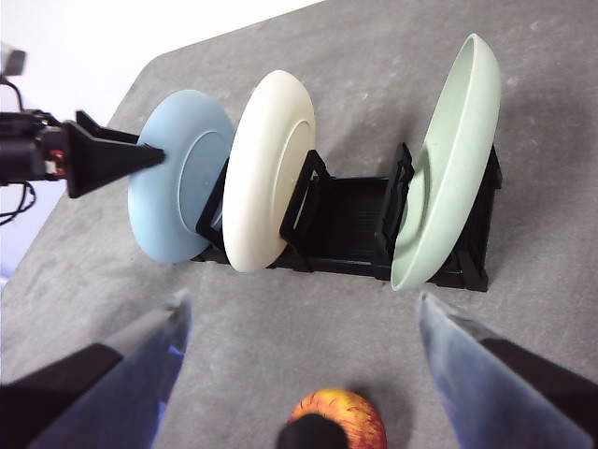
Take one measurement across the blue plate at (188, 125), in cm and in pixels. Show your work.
Real size ≈ 18.3 cm
Edges: (158, 260), (196, 91)
Apparent size = √((196 − 158)² + (260 − 91)²) = 173 px
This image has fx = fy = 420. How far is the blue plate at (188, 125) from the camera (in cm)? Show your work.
Distance = focal length × real size / apparent size = 420 × 18.3 / 173 = 44.4 cm
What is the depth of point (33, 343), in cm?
64.1
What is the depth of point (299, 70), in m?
0.674
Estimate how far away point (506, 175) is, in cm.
40.4
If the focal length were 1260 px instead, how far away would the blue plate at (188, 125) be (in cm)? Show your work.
Distance = focal length × real size / apparent size = 1260 × 18.3 / 173 = 133.3 cm
